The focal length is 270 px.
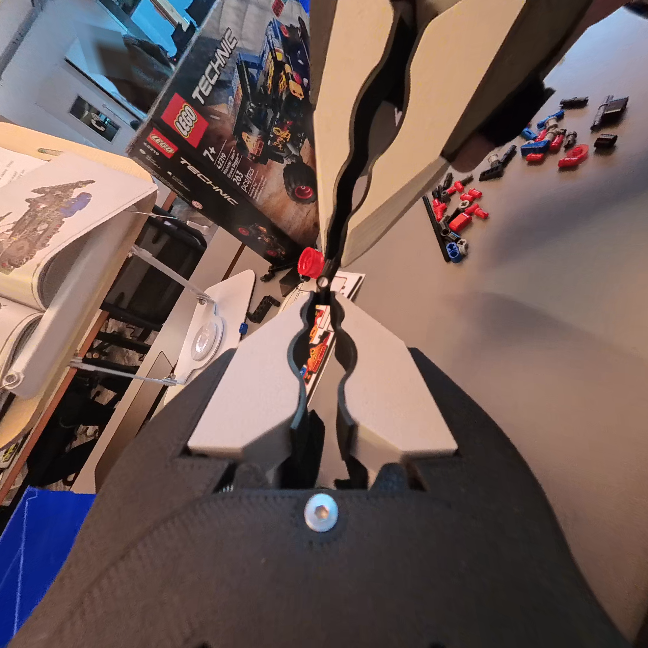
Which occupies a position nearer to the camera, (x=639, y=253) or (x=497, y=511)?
(x=497, y=511)

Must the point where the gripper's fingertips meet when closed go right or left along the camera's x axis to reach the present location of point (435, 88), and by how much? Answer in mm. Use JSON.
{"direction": "right", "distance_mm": 38}

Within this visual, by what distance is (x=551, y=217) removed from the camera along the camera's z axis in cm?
18.1

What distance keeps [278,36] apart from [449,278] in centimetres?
32.3

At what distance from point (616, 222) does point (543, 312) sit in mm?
65

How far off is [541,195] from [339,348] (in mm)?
196

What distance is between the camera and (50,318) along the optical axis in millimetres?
248

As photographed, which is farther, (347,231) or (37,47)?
(37,47)

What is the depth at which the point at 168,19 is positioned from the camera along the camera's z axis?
4.446m

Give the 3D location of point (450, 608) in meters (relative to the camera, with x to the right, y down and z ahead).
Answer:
(0.018, 0.041, 0.039)

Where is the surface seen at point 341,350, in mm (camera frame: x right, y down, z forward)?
(7, 10, 108)

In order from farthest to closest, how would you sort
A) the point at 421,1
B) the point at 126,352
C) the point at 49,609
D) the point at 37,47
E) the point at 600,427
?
1. the point at 37,47
2. the point at 126,352
3. the point at 600,427
4. the point at 421,1
5. the point at 49,609

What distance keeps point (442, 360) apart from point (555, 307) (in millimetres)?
71

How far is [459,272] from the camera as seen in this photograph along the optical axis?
0.681 ft

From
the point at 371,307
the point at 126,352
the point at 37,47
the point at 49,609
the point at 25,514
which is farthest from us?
the point at 37,47

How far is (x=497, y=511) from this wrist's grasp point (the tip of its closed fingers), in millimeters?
117

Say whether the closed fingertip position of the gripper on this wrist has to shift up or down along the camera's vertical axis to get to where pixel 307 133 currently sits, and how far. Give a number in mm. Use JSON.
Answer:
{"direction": "up", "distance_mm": 214}

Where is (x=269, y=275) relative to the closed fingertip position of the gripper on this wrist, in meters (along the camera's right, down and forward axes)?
(-0.074, -0.050, 0.219)

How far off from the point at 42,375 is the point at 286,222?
0.277 m

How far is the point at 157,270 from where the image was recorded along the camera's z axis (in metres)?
1.284

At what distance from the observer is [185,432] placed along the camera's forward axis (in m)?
0.067

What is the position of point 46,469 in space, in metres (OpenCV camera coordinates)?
(-1.755, 0.920, 1.721)

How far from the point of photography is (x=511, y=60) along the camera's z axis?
0.080m

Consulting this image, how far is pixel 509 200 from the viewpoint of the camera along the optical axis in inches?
8.02

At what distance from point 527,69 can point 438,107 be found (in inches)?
0.96

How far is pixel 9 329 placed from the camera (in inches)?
9.31

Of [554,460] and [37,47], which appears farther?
[37,47]
